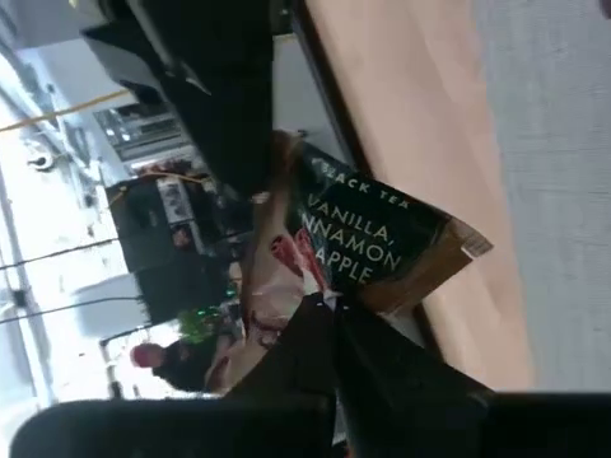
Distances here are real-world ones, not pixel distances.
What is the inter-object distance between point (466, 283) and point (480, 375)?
0.309 ft

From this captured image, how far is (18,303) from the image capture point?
2975 mm

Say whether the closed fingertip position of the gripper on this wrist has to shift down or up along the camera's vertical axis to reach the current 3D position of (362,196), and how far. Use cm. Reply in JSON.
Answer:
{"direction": "up", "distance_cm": 2.8}

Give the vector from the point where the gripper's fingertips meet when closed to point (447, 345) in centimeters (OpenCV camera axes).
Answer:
(14.2, 10.0, 32.2)

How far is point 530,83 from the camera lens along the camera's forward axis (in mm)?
253

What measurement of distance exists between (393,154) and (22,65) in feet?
13.081

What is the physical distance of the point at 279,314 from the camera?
11.3cm

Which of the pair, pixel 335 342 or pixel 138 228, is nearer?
pixel 335 342

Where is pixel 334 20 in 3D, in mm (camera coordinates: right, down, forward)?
(31, -230, 458)

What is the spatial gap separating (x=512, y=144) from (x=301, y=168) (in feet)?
0.729

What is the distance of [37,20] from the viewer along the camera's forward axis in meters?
3.325

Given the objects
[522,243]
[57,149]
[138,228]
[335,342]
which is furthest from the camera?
[57,149]

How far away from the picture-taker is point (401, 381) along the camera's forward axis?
0.061 metres

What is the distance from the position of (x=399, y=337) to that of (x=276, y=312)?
0.044m

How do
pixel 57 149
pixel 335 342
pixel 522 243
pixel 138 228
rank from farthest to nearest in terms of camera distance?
pixel 57 149, pixel 138 228, pixel 522 243, pixel 335 342

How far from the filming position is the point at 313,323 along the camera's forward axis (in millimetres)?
85

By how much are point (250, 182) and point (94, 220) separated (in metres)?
3.435

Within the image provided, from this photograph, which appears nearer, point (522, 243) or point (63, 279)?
point (522, 243)

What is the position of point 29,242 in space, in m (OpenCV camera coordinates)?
(-2.125, 0.103, 3.057)

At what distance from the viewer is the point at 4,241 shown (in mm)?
3022

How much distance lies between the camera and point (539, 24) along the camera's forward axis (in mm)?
237

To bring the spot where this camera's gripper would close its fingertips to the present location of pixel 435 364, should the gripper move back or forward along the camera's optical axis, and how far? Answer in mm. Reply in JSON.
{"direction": "back", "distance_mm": 43}

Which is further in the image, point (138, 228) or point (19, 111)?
point (19, 111)

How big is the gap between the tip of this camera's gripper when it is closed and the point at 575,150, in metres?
0.206

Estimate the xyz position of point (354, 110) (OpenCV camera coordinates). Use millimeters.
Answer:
(55, -136, 475)

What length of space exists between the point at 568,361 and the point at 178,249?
2.710 m

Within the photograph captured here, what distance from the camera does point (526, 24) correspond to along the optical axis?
0.800 ft
